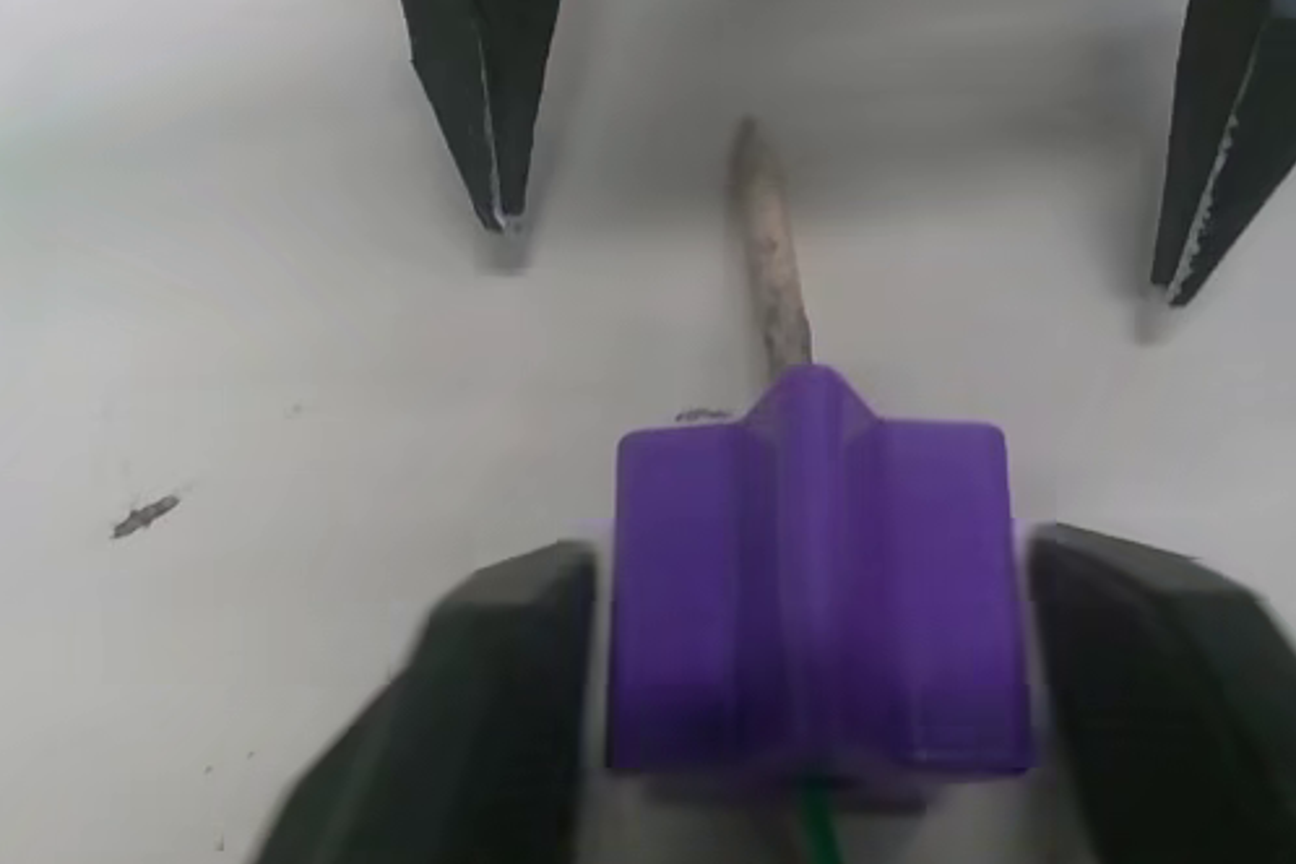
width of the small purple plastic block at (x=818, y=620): 32 millimeters
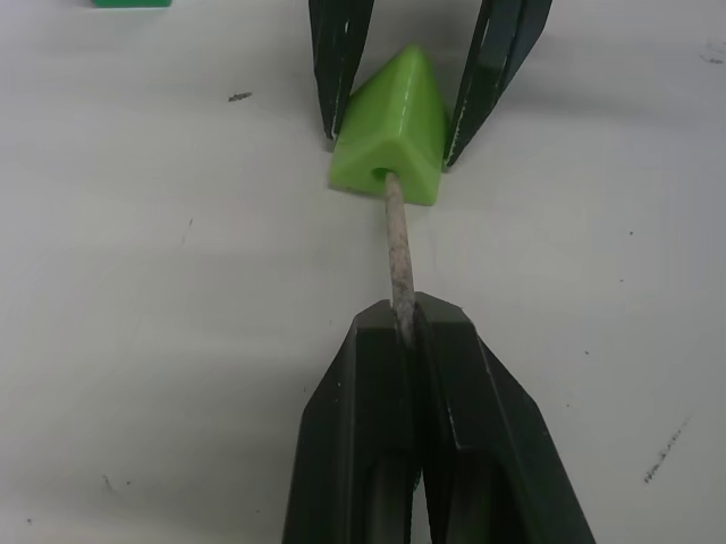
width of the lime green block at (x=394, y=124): 29 millimeters
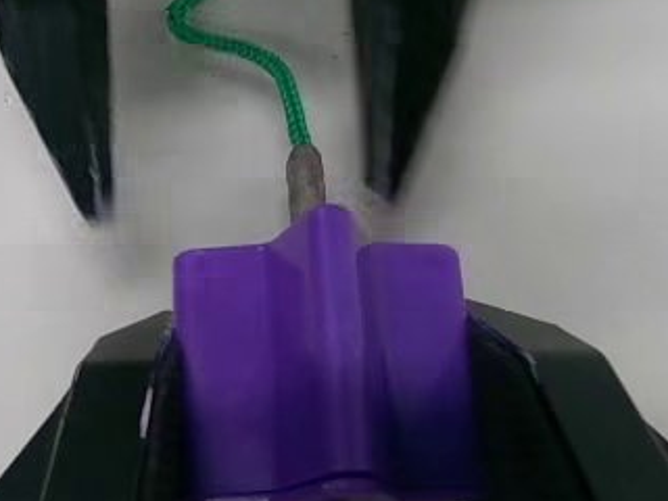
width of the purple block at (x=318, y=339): 29 millimeters
